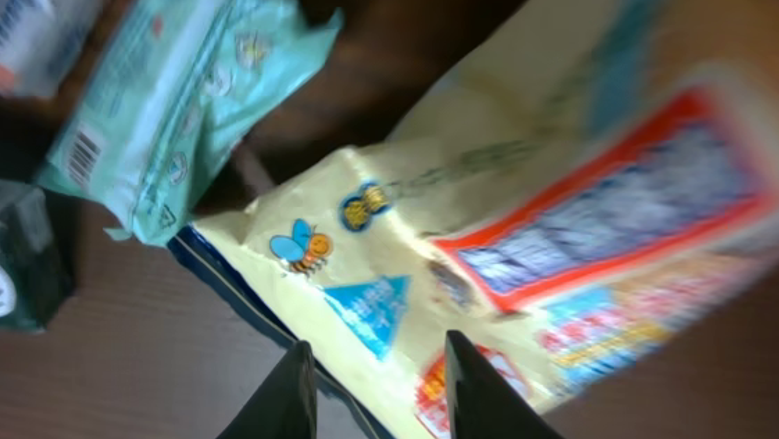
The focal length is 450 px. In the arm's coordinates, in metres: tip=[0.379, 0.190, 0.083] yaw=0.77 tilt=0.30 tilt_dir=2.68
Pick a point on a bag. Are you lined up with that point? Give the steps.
Bag: pixel (578, 199)
Where the gripper would land: (382, 292)
Gap right in the picture ≈ 0.053 m
Gap up in the picture ≈ 0.034 m
Picture right, in the arm's axes = (cos(yaw), sin(yaw)) = (cos(0.77), sin(0.77)) = (0.718, 0.696)
Picture up, in the arm's axes = (-sin(yaw), cos(yaw)) = (-0.696, 0.718)
Move = gap right × picture right + gap up × picture up = 0.053 × (0.718, 0.696) + 0.034 × (-0.696, 0.718) = (0.014, 0.061) m
Goal = tip + move = (0.379, 0.190) + (0.014, 0.061) = (0.393, 0.251) m
Length of the move = √(0.014² + 0.061²) = 0.063 m
Lined up (within 0.02 m)? 0.063 ≥ 0.02, so no
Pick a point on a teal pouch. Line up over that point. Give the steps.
Teal pouch: pixel (217, 50)
Where the gripper would land: (382, 292)
Gap right in the picture ≈ -0.054 m
Gap up in the picture ≈ 0.077 m
Picture right, in the arm's axes = (cos(yaw), sin(yaw)) = (cos(0.77), sin(0.77)) = (0.718, 0.696)
Picture up, in the arm's axes = (-sin(yaw), cos(yaw)) = (-0.696, 0.718)
Move = gap right × picture right + gap up × picture up = -0.054 × (0.718, 0.696) + 0.077 × (-0.696, 0.718) = (-0.092, 0.018) m
Goal = tip + move = (0.379, 0.190) + (-0.092, 0.018) = (0.287, 0.208) m
Length of the move = √((-0.092)² + 0.018²) = 0.094 m
Lined up before the move (within 0.02 m)? 0.094 ≥ 0.02, so no
